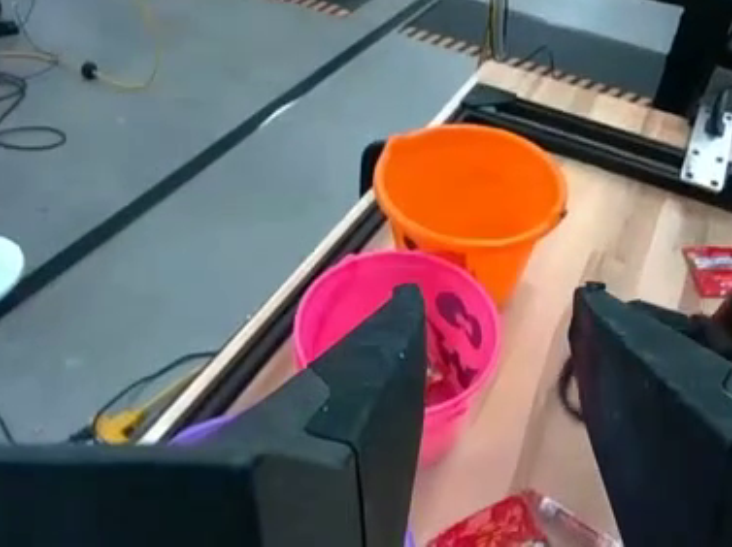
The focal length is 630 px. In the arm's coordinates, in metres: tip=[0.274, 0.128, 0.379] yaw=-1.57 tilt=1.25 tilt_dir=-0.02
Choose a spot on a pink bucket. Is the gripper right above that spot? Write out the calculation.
Pink bucket: pixel (449, 342)
Going straight down, the gripper lands: below the image
Offset right in the image ≈ 0.016 m
Offset up in the image ≈ 0.264 m
Image right, in the arm's axes = (cos(yaw), sin(yaw)) = (cos(-1.57), sin(-1.57)) = (0.001, -1.000)
Image up, in the arm's axes = (-sin(yaw), cos(yaw)) = (1.000, 0.001)
Move = offset right × image right + offset up × image up = 0.016 × (0.001, -1.000) + 0.264 × (1.000, 0.001) = (0.264, -0.016) m
Goal = tip + move = (0.274, 0.128) + (0.264, -0.016) = (0.538, 0.112) m
Distance to move = √(0.264² + (-0.016)²) = 0.264 m
Lined up (within 0.02 m)? 0.264 ≥ 0.02, so no
